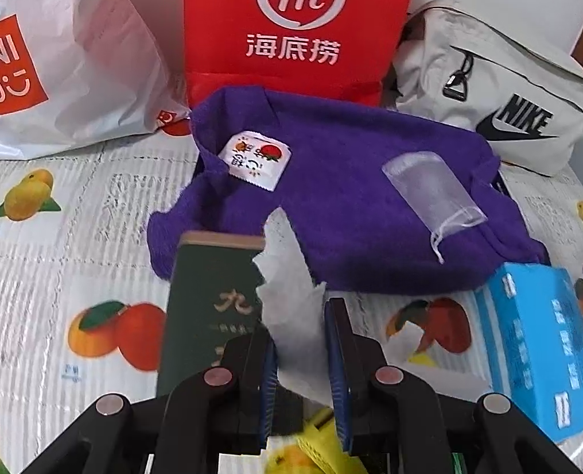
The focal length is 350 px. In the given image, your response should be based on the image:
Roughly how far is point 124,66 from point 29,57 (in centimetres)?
9.6

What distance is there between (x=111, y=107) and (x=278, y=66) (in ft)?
0.590

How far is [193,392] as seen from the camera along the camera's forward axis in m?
0.076

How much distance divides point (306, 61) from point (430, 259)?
0.239 m

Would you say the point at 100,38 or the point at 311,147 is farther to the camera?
the point at 311,147

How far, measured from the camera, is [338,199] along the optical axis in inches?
13.11

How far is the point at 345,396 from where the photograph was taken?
76 mm

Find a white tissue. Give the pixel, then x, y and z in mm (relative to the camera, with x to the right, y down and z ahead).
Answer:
(292,279), at (0, 14, 117)

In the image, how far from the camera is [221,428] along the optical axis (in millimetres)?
70

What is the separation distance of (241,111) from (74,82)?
180 millimetres

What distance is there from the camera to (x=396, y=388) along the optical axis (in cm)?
7.5

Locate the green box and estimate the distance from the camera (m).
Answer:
[208,302], 0.195 m

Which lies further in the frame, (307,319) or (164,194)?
(164,194)

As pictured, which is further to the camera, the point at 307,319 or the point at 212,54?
the point at 212,54

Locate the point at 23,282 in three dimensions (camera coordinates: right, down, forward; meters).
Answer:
(-0.229, 0.042, 0.235)

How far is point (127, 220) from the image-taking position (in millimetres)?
289

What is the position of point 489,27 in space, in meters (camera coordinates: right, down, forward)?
(0.245, -0.257, 0.330)

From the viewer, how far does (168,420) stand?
0.215 ft

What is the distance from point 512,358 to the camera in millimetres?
227
